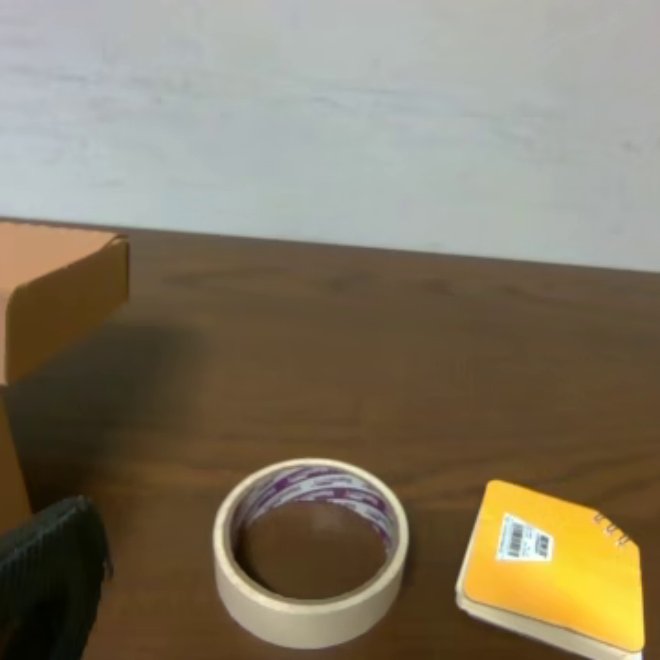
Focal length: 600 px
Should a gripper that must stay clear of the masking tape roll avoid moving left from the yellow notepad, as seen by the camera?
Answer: Yes.
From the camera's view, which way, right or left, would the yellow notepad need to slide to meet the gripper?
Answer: Left.
